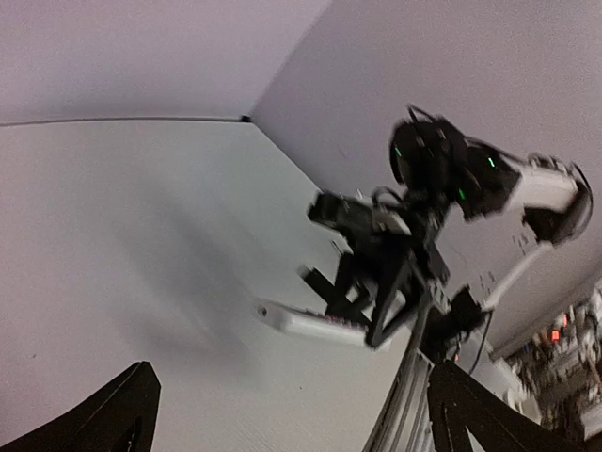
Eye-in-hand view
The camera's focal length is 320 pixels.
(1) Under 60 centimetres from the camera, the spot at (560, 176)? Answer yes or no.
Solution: Yes.
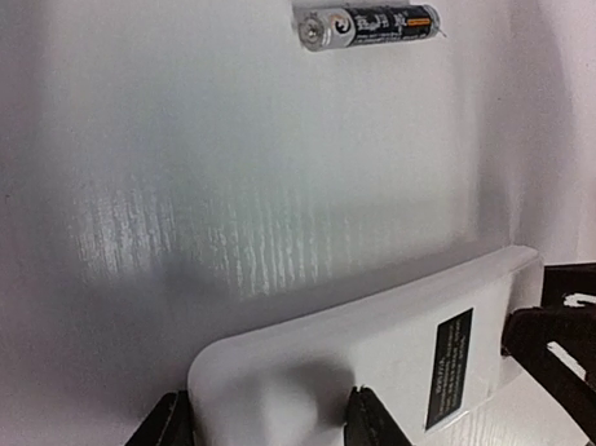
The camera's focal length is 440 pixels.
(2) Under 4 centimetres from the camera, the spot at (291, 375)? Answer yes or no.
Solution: No.
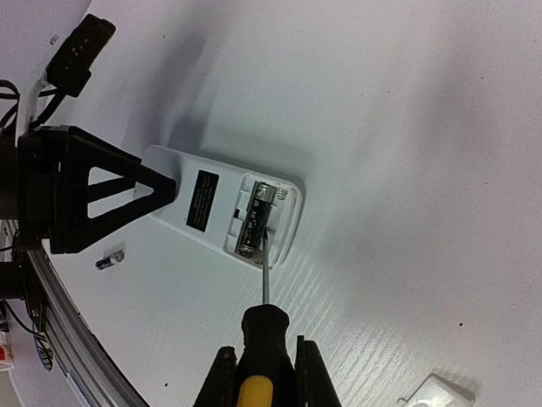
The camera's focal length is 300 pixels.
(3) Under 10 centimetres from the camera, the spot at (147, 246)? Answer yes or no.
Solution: No.
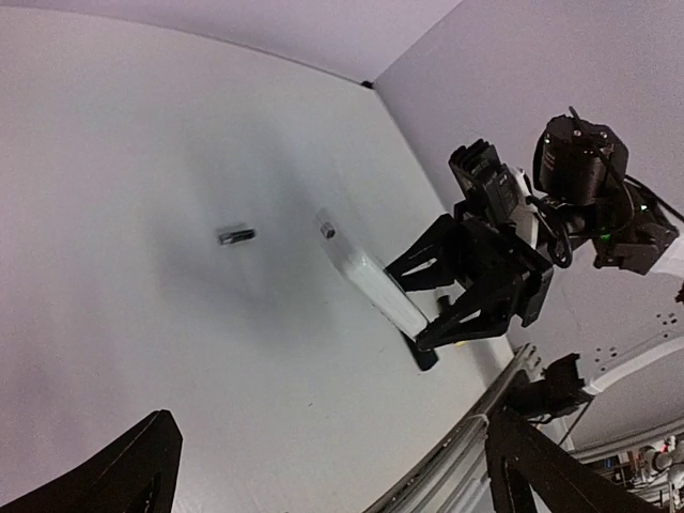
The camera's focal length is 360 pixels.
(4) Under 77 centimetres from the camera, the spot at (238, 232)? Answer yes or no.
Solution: Yes.
